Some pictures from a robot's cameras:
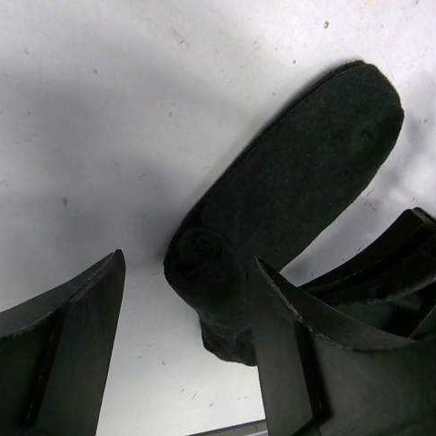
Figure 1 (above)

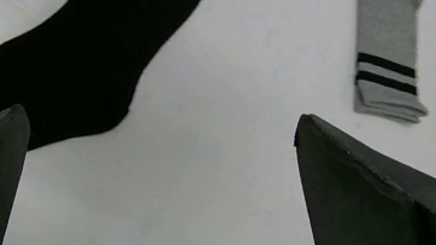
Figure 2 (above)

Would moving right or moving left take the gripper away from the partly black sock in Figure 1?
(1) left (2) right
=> (1) left
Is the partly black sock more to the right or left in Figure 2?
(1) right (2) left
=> (2) left
